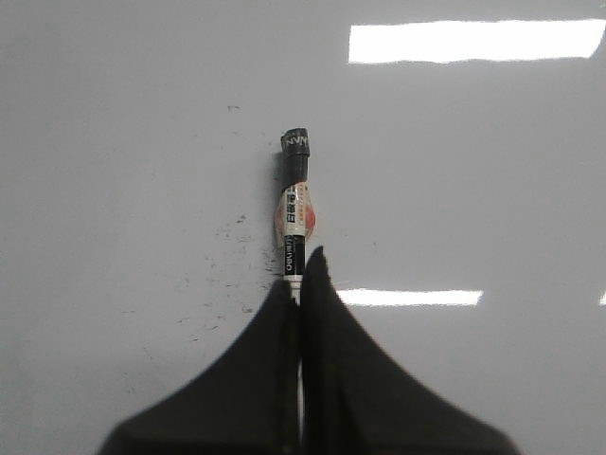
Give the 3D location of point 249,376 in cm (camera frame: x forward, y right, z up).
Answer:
(7.5, -0.9, -2.7)

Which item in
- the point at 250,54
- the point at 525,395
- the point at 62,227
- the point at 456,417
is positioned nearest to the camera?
the point at 456,417

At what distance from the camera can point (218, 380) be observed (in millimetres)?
73

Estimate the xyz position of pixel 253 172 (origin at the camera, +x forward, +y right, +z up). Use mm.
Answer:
(361, -39, 26)

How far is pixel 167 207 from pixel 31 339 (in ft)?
0.42

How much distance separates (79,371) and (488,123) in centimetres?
35.6

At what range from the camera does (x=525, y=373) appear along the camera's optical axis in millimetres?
328

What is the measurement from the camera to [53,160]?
0.36 meters

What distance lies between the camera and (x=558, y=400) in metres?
0.32

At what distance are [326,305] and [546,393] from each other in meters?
0.30

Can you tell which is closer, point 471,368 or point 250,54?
point 471,368

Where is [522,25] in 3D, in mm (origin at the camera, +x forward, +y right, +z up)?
(394, 184, 152)

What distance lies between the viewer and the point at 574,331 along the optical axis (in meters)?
0.34

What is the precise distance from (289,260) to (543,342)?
0.19m

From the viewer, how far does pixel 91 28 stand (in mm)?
383

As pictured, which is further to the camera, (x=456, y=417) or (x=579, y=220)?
(x=579, y=220)

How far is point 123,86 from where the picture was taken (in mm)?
373

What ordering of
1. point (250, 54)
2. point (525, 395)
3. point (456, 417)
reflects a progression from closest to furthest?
point (456, 417) < point (525, 395) < point (250, 54)

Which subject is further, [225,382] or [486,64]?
[486,64]

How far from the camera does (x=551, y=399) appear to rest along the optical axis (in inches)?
12.75

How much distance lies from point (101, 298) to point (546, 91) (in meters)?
0.38

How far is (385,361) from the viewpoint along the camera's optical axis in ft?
0.27

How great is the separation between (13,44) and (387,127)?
309 mm
